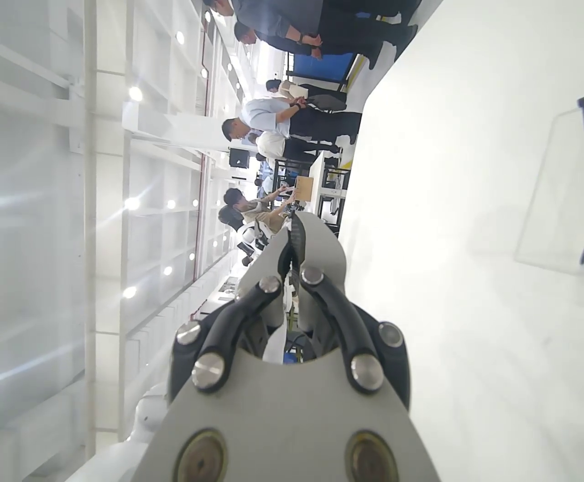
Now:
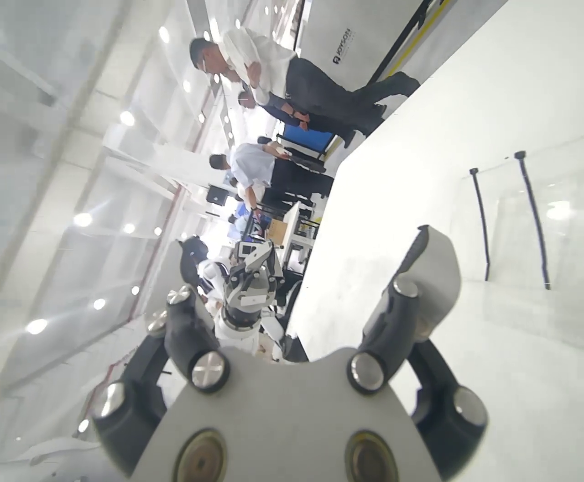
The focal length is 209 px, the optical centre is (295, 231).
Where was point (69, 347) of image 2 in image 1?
[156, 305]
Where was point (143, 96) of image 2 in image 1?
[142, 62]
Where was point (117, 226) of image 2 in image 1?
[160, 204]
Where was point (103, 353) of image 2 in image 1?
[182, 307]
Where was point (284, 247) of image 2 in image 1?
[313, 202]
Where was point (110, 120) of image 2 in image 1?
[122, 100]
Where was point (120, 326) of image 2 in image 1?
[188, 286]
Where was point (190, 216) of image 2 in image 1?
[219, 183]
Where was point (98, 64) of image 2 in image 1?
[90, 39]
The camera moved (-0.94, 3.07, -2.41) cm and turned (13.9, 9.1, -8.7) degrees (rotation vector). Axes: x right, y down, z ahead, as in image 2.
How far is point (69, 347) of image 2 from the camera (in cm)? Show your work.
Same point in image 1: (156, 305)
Lens distortion: too large to triangulate
Depth by eye ~ 299.1 cm
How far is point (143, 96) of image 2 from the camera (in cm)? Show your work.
Same point in image 1: (142, 62)
Lens distortion: too large to triangulate
Depth by eye ~ 288.6 cm
